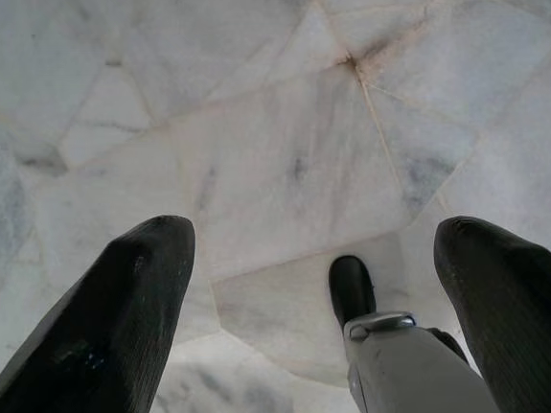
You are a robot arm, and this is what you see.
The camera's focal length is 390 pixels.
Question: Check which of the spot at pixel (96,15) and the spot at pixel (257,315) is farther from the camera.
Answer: The spot at pixel (96,15).

